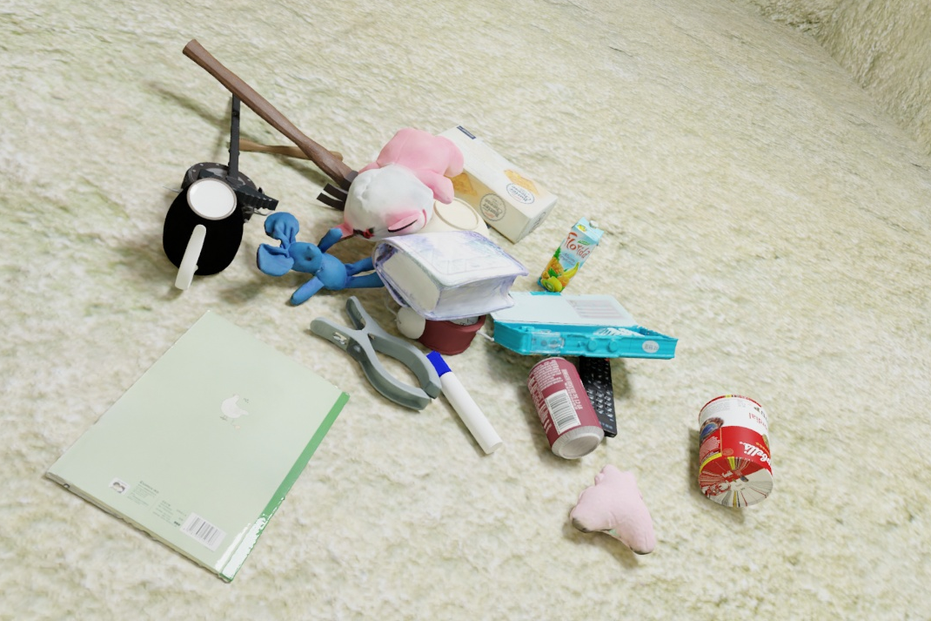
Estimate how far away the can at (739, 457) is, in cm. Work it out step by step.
Edge pixels: (735, 395), (735, 507)
Actual size across the view ~ 14.3 cm
Size in the image = 507 - 395 = 112 px
Focal length ~ 800 px
Depth = focal length * actual size / size in the image = 800 * 14.3 / 112 = 102.1 cm
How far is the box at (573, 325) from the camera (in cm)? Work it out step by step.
Edge pixels: (493, 332), (677, 340)
Actual size across the view ~ 24.7 cm
Size in the image = sqrt((677 - 493)**2 + (340 - 332)**2) = 184 px
Depth = focal length * actual size / size in the image = 800 * 24.7 / 184 = 107.4 cm
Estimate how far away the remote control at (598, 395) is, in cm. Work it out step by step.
Edge pixels: (596, 357), (605, 436)
Actual size across the view ~ 10.3 cm
Size in the image = sqrt((605 - 596)**2 + (436 - 357)**2) = 80 px
Depth = focal length * actual size / size in the image = 800 * 10.3 / 80 = 103.0 cm
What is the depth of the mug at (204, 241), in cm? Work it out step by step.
Edge pixels: (203, 178), (204, 275)
Actual size across the view ~ 10.6 cm
Size in the image = sqrt((204 - 203)**2 + (275 - 178)**2) = 97 px
Depth = focal length * actual size / size in the image = 800 * 10.6 / 97 = 87.4 cm
